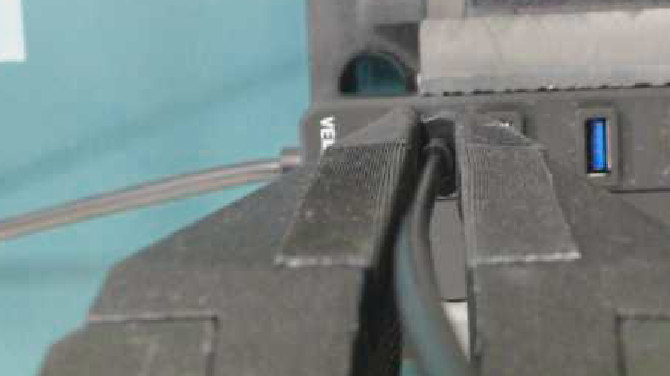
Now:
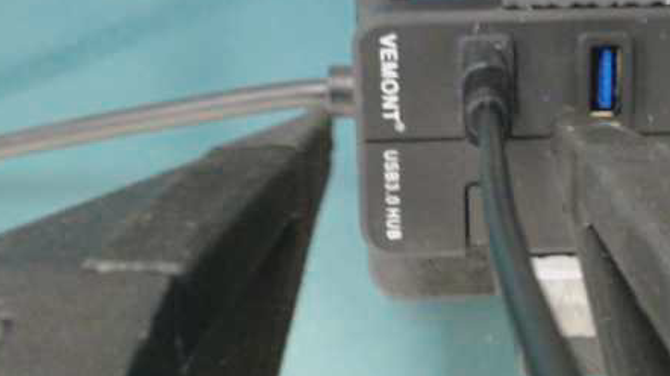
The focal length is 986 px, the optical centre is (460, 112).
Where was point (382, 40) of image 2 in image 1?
[323, 121]
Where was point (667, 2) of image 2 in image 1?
[550, 88]
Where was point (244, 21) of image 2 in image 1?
[218, 124]
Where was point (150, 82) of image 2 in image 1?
[138, 177]
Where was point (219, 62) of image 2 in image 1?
[196, 159]
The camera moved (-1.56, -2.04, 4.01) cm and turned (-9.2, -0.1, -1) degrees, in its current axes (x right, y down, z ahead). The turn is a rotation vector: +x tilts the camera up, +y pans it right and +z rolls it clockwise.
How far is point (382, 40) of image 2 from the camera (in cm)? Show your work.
In image 1: (323, 121)
Lens distortion: small
Without the rotation = (323, 121) rotated by (9.2, 0.1, 1) degrees = (324, -41)
Shift in y = -41 − 40 = -81 px
Pixels from centre = -41 − 112 = -153 px
Depth = (focal length × move down − pixels from centre × move ahead) ÷ shift = (986 × (-2.04) − (-153) × 4.01) ÷ (-81) = (-2011.44 − (-613.53)) ÷ (-81) = -1397.91 ÷ (-81) = 17.3 cm
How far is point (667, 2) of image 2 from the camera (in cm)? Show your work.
In image 1: (550, 88)
Lens distortion: small
Without the rotation = (550, 88) rotated by (9.2, 0.1, 1) degrees = (555, -71)
Shift in x = 555 − 667 = -112 px
Pixels from centre = 555 − 460 = 95 px
Depth = (focal length × move right − pixels from centre × move ahead) ÷ shift = (986 × (-1.56) − 95 × 4.01) ÷ (-112) = (-1538.16 − 380.95) ÷ (-112) = -1919.11 ÷ (-112) = 17.1 cm
